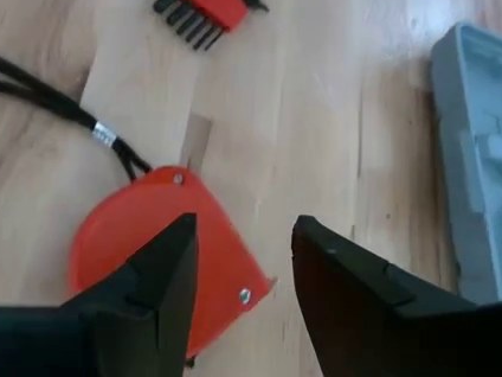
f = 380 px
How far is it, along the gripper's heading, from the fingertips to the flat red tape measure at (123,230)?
1 centimetre
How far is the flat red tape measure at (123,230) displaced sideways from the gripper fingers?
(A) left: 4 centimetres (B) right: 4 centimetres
A
